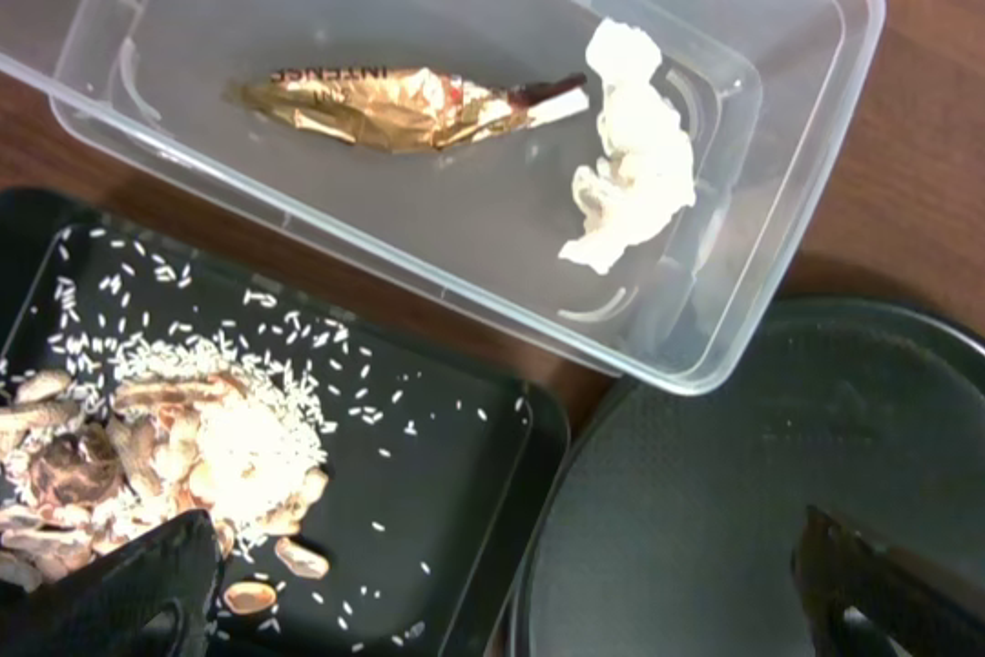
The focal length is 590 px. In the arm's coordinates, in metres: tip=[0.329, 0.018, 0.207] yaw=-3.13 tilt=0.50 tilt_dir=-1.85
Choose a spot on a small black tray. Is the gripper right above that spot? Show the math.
Small black tray: at (476, 420)
Spot straight below the gripper: (445, 401)
Error right in the picture ≈ 0.017 m
Error up in the picture ≈ -0.010 m
Picture right, in the arm's axes = (cos(yaw), sin(yaw)) = (cos(-3.13), sin(-3.13)) = (-1.000, -0.012)
Picture up, in the arm's axes = (-sin(yaw), cos(yaw)) = (0.012, -1.000)
Move = error right * picture right + error up * picture up = 0.017 * (-1.000, -0.012) + (-0.010) * (0.012, -1.000) = (-0.017, 0.010) m
Goal = tip + move = (0.329, 0.018) + (-0.017, 0.010) = (0.312, 0.028) m
Length of the move = sqrt((-0.017)^2 + 0.010^2) = 0.01972 m
Lined up (within 0.02 m)? 0.01972 < 0.02, so yes
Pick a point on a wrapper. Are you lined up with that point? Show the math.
Wrapper: at (385, 106)
Spot straight below the gripper: (445, 401)
Error right in the picture ≈ -0.031 m
Error up in the picture ≈ 0.141 m
Picture right, in the arm's axes = (cos(yaw), sin(yaw)) = (cos(-3.13), sin(-3.13)) = (-1.000, -0.012)
Picture up, in the arm's axes = (-sin(yaw), cos(yaw)) = (0.012, -1.000)
Move = error right * picture right + error up * picture up = -0.031 * (-1.000, -0.012) + 0.141 * (0.012, -1.000) = (0.033, -0.141) m
Goal = tip + move = (0.329, 0.018) + (0.033, -0.141) = (0.362, -0.123) m
Length of the move = sqrt(0.033^2 + (-0.141)^2) = 0.145 m
Lined up (within 0.02 m)? 0.145 >= 0.02, so no
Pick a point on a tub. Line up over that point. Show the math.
Tub: at (767, 274)
Spot straight below the gripper: (445, 401)
Error right in the picture ≈ 0.117 m
Error up in the picture ≈ 0.059 m
Picture right, in the arm's axes = (cos(yaw), sin(yaw)) = (cos(-3.13), sin(-3.13)) = (-1.000, -0.012)
Picture up, in the arm's axes = (-sin(yaw), cos(yaw)) = (0.012, -1.000)
Move = error right * picture right + error up * picture up = 0.117 * (-1.000, -0.012) + 0.059 * (0.012, -1.000) = (-0.116, -0.060) m
Goal = tip + move = (0.329, 0.018) + (-0.116, -0.060) = (0.213, -0.042) m
Length of the move = sqrt((-0.116)^2 + (-0.060)^2) = 0.131 m
Lined up already (within 0.02 m)? 0.131 >= 0.02, so no
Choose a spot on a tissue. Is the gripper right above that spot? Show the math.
Tissue: at (630, 154)
Spot straight below the gripper: (445, 401)
Error right in the picture ≈ 0.080 m
Error up in the picture ≈ 0.119 m
Picture right, in the arm's axes = (cos(yaw), sin(yaw)) = (cos(-3.13), sin(-3.13)) = (-1.000, -0.012)
Picture up, in the arm's axes = (-sin(yaw), cos(yaw)) = (0.012, -1.000)
Move = error right * picture right + error up * picture up = 0.080 * (-1.000, -0.012) + 0.119 * (0.012, -1.000) = (-0.079, -0.120) m
Goal = tip + move = (0.329, 0.018) + (-0.079, -0.120) = (0.250, -0.102) m
Length of the move = sqrt((-0.079)^2 + (-0.120)^2) = 0.144 m
Lined up (within 0.02 m)? 0.144 >= 0.02, so no
